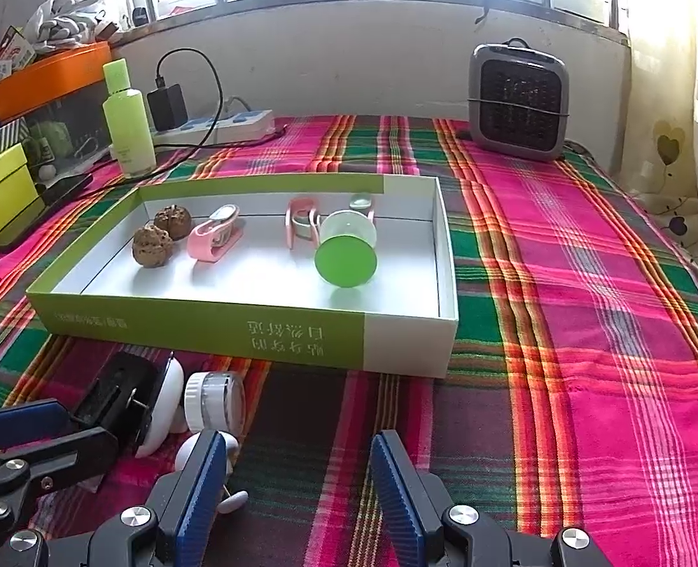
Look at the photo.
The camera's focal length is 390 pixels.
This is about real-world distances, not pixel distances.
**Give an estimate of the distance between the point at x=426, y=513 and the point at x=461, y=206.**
10.7 inches

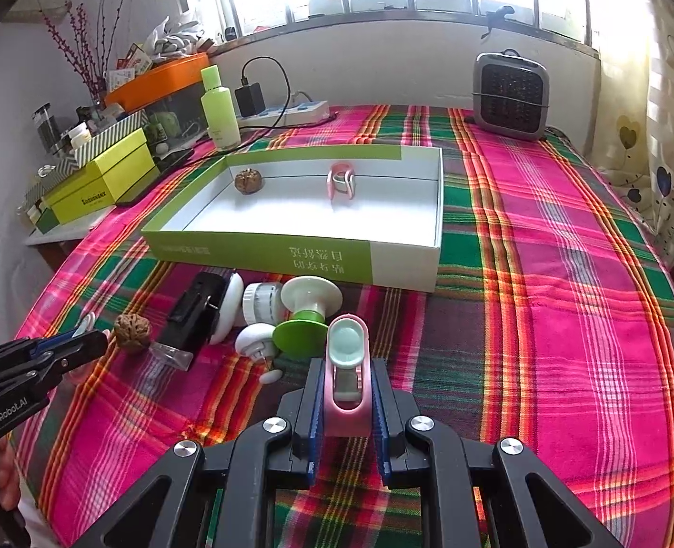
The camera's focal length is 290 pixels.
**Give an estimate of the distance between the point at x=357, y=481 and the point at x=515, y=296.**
5.5 inches

